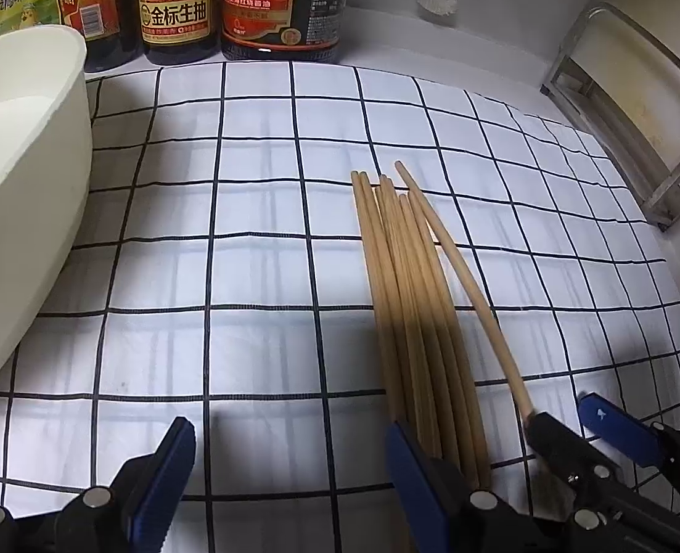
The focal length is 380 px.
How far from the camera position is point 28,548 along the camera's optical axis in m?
0.043

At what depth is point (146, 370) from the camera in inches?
5.25

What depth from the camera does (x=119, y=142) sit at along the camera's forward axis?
0.200 metres

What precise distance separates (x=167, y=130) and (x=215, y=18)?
132 millimetres

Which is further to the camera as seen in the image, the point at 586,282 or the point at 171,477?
the point at 586,282

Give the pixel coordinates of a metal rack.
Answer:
[661,118]

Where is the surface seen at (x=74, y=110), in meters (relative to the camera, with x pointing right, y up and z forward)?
(-0.102, 0.072, 0.114)

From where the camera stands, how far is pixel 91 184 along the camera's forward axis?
0.584ft

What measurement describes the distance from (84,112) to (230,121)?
4.03 inches

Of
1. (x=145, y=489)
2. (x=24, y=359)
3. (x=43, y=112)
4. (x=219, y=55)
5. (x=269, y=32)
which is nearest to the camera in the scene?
(x=145, y=489)

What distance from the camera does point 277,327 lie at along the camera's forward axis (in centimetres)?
15.6

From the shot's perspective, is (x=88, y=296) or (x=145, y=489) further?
(x=88, y=296)

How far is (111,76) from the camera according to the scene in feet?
0.709

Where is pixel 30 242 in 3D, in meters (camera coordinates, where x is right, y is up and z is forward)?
(-0.110, 0.017, 0.102)

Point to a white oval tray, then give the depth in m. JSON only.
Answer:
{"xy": [1, 285], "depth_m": 0.091}

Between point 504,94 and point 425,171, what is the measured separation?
229 millimetres

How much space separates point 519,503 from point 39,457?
0.210m

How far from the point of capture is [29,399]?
0.113 m

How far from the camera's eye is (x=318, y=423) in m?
0.138
